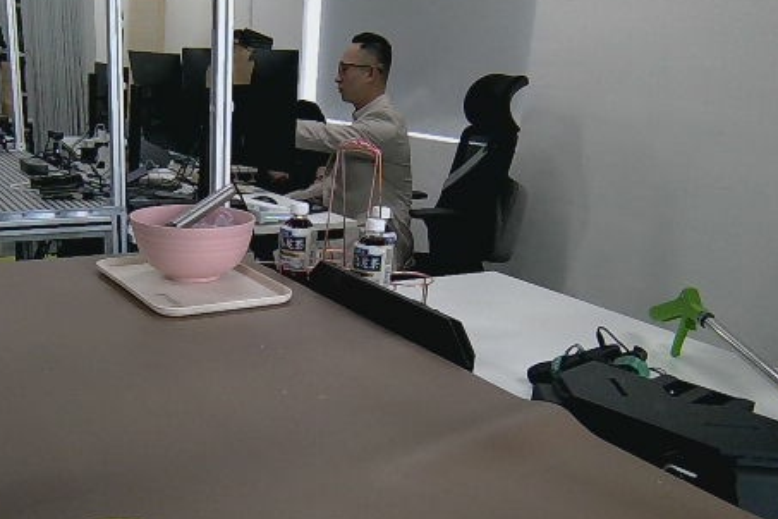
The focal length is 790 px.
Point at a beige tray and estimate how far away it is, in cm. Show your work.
Pixel: (246, 286)
Edge pixels: (119, 283), (291, 295)
Size in the image = √((291 - 119)² + (295 - 283)²) = 172 px
Actual size ≈ 25.7 cm
Depth = focal length × actual size / size in the image = 790 × 25.7 / 172 = 118.0 cm
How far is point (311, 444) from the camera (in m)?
0.75
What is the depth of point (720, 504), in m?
0.68
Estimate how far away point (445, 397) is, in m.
0.87
